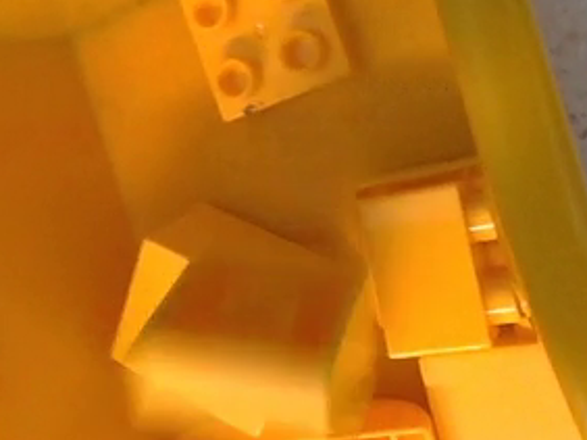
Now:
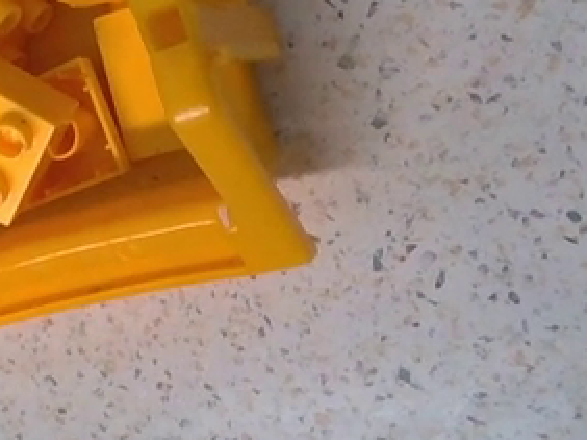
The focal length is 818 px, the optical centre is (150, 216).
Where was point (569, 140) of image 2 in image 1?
out of view
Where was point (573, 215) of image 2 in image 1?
out of view
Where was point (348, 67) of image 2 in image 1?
out of view
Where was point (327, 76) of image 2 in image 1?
out of view
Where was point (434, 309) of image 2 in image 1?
out of view
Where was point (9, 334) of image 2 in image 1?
out of view
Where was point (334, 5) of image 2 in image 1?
out of view
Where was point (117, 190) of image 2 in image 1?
out of view
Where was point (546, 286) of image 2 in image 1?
out of view
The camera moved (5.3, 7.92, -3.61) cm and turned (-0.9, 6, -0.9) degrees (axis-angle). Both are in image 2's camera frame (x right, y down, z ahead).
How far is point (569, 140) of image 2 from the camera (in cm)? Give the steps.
In image 1: out of view, so can't triangulate
Estimated depth: about 19.1 cm
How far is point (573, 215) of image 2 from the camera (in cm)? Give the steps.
In image 1: out of view, so can't triangulate
Estimated depth: about 19.3 cm
